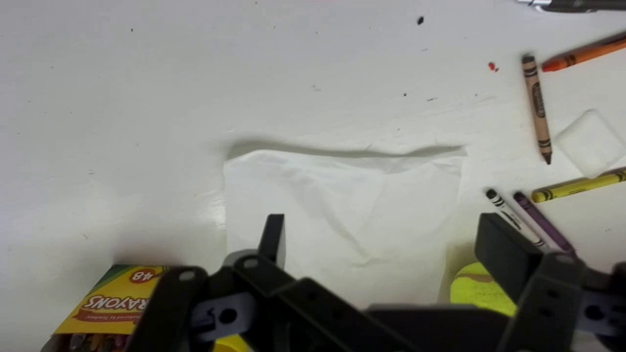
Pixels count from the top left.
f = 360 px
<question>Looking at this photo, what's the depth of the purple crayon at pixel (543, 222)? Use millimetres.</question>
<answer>318</answer>
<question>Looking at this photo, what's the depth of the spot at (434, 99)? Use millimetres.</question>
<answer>283</answer>
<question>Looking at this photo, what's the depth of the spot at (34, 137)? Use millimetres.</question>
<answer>306</answer>
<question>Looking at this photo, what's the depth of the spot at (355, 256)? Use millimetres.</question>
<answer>342</answer>
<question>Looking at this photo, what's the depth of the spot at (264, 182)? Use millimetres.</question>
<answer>313</answer>
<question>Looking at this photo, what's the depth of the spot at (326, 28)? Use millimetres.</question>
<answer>265</answer>
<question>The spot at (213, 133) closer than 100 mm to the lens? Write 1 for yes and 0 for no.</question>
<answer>0</answer>
